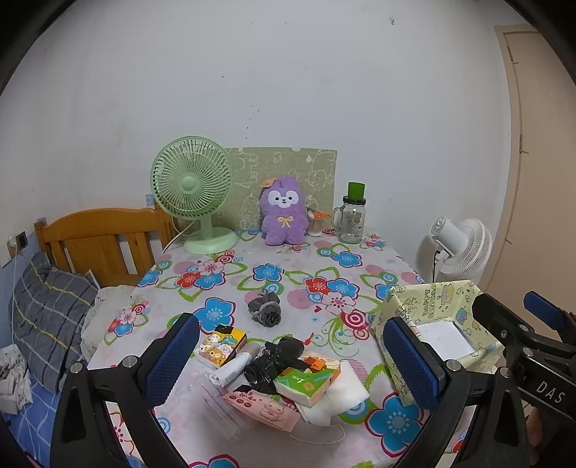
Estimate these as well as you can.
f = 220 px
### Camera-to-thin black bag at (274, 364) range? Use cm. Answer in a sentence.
I'd estimate 26.1 centimeters.

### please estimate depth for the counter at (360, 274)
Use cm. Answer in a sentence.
The depth is 52.5 centimeters.

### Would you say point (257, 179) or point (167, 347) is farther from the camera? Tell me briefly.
Probably point (257, 179).

